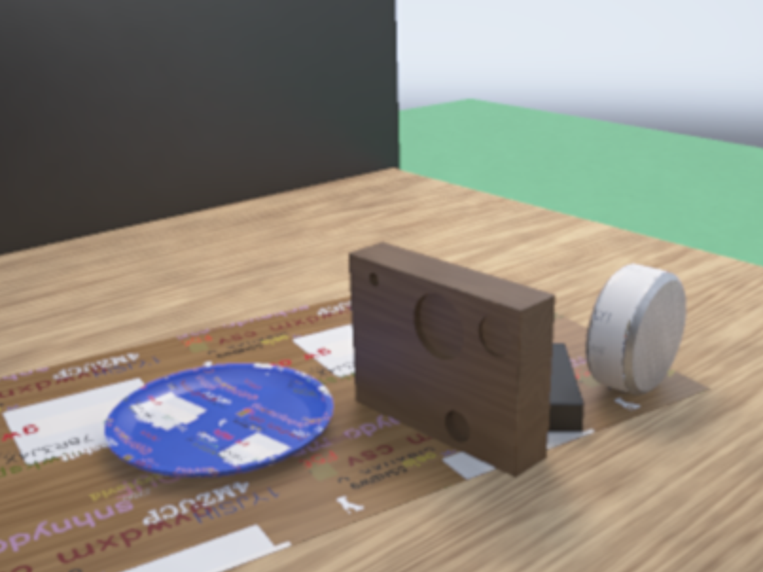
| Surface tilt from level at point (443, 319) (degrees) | 89° |
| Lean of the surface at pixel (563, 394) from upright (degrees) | 88° |
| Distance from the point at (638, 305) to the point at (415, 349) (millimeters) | 146 mm |
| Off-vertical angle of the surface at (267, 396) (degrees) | 89° |
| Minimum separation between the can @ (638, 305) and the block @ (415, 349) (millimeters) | 74 mm |
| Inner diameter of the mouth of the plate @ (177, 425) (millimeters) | 134 mm |
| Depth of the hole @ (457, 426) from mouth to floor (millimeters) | 8 mm |
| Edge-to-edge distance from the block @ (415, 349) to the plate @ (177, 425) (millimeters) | 18 mm |
